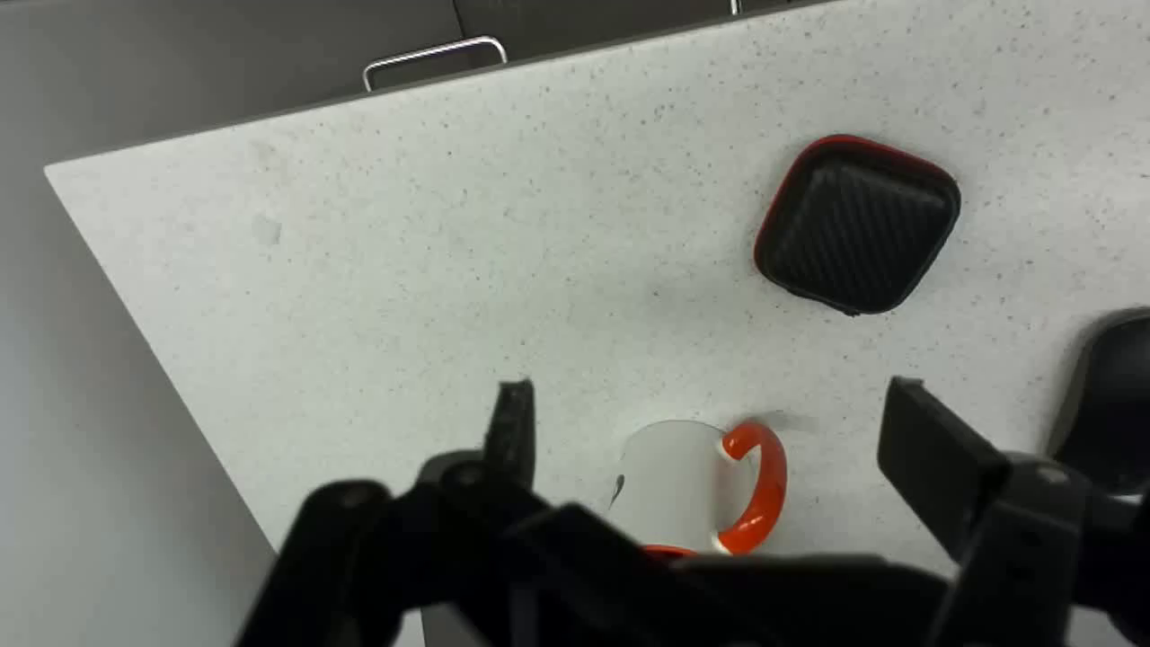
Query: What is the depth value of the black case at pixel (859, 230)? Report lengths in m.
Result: 0.282 metres
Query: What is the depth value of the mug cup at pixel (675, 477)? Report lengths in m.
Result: 0.356 metres
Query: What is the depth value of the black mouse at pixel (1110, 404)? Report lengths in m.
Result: 0.315 metres
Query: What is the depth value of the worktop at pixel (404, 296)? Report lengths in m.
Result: 0.398 metres
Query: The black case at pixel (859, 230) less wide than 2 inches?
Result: no
